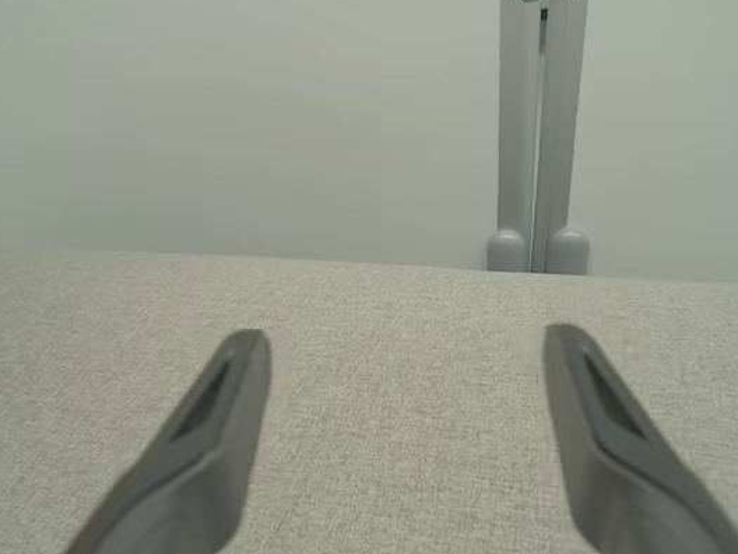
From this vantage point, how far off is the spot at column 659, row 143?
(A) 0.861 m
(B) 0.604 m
B
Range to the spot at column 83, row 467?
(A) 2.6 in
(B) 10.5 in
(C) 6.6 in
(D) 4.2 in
B
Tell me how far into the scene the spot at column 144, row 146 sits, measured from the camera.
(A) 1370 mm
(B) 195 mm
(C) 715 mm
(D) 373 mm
C
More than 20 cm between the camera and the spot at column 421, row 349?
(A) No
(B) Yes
B
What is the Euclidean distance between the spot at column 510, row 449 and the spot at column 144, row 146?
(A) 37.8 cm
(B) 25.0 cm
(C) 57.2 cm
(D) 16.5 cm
C
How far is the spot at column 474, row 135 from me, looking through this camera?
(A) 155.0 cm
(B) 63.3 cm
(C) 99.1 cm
B
